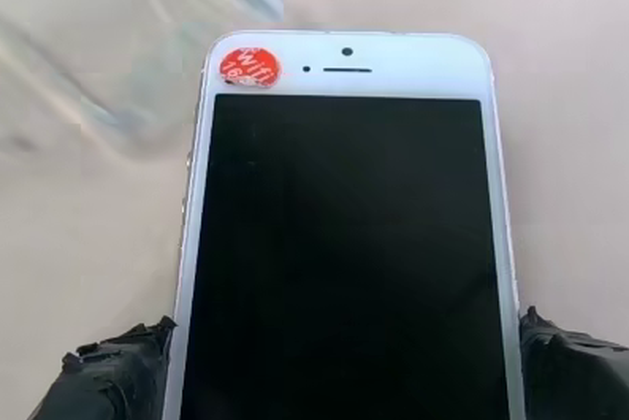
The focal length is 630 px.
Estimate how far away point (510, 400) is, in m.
0.093
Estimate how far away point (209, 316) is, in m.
0.105
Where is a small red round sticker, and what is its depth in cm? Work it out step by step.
Pixel: (249, 67)
Endpoints: (217, 68), (279, 68)
Apparent size = 279 − 217 = 62 px
True size ≈ 1.3 cm
Depth = focal length × true size ÷ apparent size = 630 × 1.3 ÷ 62 = 13.2 cm
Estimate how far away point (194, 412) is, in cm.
9.7
